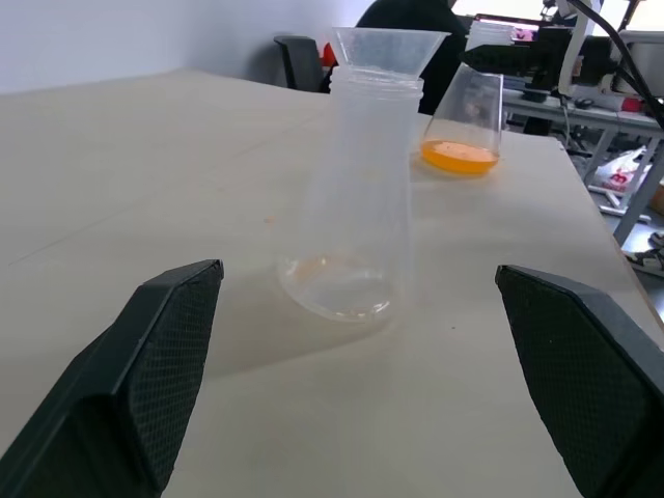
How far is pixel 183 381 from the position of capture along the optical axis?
7.5cm

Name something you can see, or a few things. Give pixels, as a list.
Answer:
- transparent funnel (386, 47)
- clear conical flask (463, 104)

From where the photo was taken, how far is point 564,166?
57.8 cm

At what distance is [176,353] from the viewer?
72mm

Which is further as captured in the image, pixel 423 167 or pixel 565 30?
pixel 423 167

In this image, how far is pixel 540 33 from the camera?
1.165 ft

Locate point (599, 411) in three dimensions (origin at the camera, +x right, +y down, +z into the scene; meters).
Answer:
(0.043, 0.026, 0.065)

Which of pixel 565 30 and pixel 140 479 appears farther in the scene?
pixel 565 30

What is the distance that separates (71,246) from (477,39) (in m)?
0.391

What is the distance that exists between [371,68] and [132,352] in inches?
5.89

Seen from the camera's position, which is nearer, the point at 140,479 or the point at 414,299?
the point at 140,479

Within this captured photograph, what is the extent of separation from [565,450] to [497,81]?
0.427m

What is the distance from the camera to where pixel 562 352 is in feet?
0.244

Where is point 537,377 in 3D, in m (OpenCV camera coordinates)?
(0.042, 0.026, 0.082)

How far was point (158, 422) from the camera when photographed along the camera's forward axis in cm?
6.5

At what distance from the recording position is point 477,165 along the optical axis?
17.95 inches

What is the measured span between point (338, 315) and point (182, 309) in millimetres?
161

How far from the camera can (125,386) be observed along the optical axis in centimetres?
5.7
